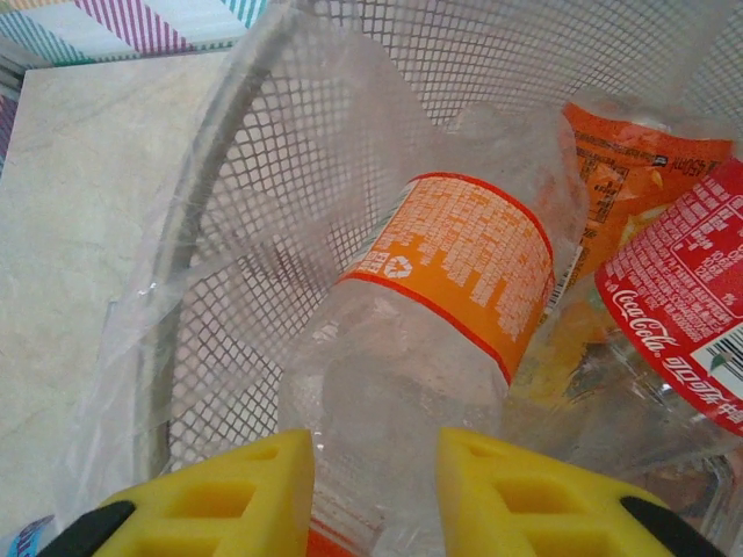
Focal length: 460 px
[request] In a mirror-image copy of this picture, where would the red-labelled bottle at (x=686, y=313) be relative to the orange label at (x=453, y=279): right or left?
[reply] left
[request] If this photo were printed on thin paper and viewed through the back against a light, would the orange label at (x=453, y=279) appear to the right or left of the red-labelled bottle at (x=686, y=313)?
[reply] right
